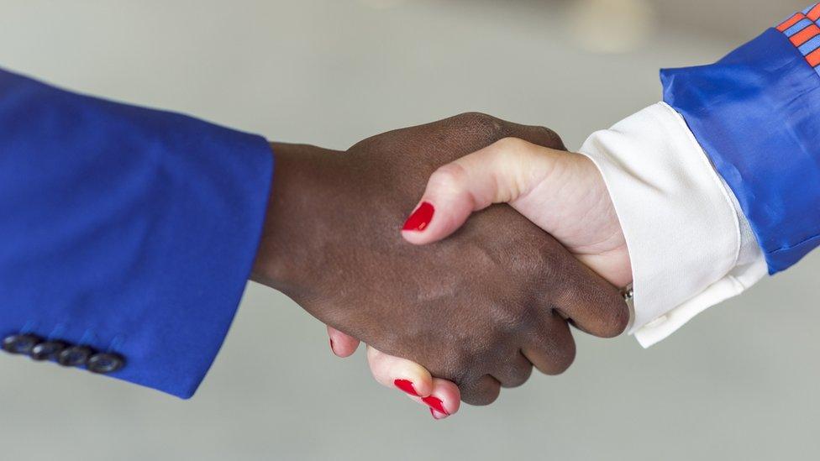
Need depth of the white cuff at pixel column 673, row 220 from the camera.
55.5cm.
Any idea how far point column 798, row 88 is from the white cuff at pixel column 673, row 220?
Roughly 7.3cm.
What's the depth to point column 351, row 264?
53.1cm, roughly.
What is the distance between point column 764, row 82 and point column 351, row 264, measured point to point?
approx 18.3cm
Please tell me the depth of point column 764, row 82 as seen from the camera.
About 55.1cm.
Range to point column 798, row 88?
Around 54.8cm.
